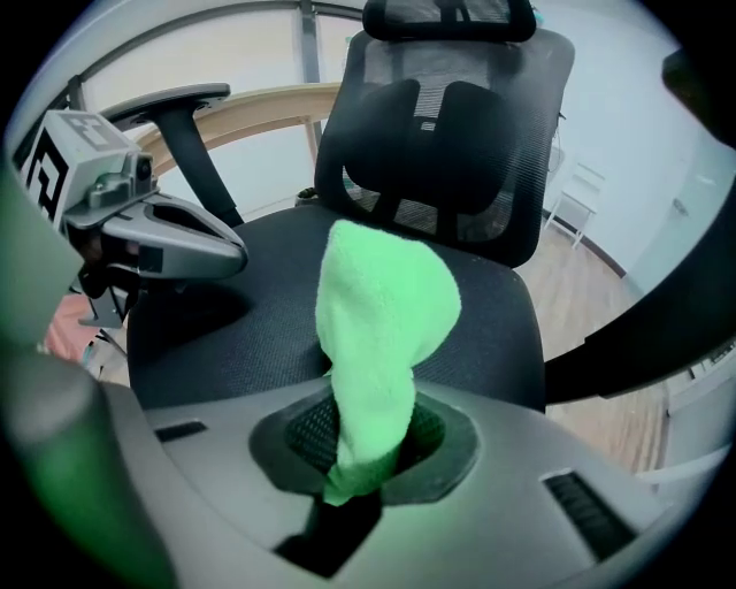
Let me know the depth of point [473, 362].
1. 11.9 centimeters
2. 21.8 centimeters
1
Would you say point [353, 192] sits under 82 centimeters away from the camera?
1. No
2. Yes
2
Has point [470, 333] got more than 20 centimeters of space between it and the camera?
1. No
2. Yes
1
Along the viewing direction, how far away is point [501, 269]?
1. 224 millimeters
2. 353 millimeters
1
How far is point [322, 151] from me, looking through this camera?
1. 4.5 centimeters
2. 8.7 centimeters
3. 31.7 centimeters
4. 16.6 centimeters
3
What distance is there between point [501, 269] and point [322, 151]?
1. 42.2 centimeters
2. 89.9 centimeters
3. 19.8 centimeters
1
